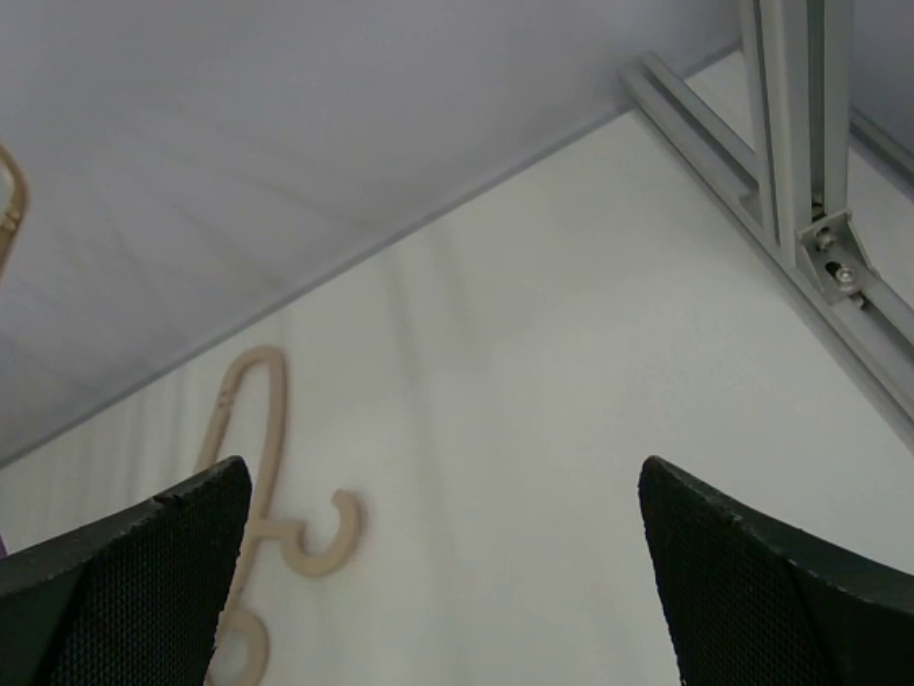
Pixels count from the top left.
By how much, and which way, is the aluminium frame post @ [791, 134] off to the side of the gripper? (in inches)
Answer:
right by 7.7
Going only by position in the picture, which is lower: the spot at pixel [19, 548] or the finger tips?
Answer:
the spot at pixel [19, 548]
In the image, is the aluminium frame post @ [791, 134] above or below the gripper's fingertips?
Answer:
above
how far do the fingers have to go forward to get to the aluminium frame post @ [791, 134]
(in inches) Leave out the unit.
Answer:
10.3
